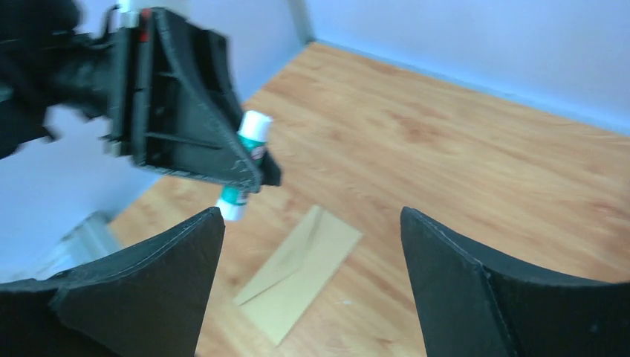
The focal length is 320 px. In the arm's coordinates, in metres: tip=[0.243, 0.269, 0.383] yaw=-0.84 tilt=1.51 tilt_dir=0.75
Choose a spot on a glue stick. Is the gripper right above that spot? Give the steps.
Glue stick: pixel (256, 122)
Spot straight below the gripper: (374, 344)
Gap right in the image ≈ -0.029 m
Gap up in the image ≈ 0.068 m
Image right, in the arm's axes = (cos(yaw), sin(yaw)) = (cos(-0.84), sin(-0.84)) = (0.667, -0.745)
Image up, in the arm's axes = (-sin(yaw), cos(yaw)) = (0.745, 0.667)
Move = gap right × image right + gap up × image up = -0.029 × (0.667, -0.745) + 0.068 × (0.745, 0.667) = (0.031, 0.067) m
Goal = tip + move = (0.243, 0.269) + (0.031, 0.067) = (0.274, 0.336) m
Distance to move = √(0.031² + 0.067²) = 0.074 m
Lined up (within 0.02 m)? 0.074 ≥ 0.02, so no
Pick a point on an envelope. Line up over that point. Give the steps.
Envelope: pixel (274, 299)
Spot straight below the gripper: (374, 344)
Gap right in the image ≈ -0.153 m
Gap up in the image ≈ 0.070 m
Image right, in the arm's axes = (cos(yaw), sin(yaw)) = (cos(-0.84), sin(-0.84)) = (0.667, -0.745)
Image up, in the arm's axes = (-sin(yaw), cos(yaw)) = (0.745, 0.667)
Move = gap right × image right + gap up × image up = -0.153 × (0.667, -0.745) + 0.070 × (0.745, 0.667) = (-0.050, 0.161) m
Goal = tip + move = (0.243, 0.269) + (-0.050, 0.161) = (0.193, 0.430) m
Distance to move = √((-0.050)² + 0.161²) = 0.169 m
Already lined up (within 0.02 m)? 0.169 ≥ 0.02, so no
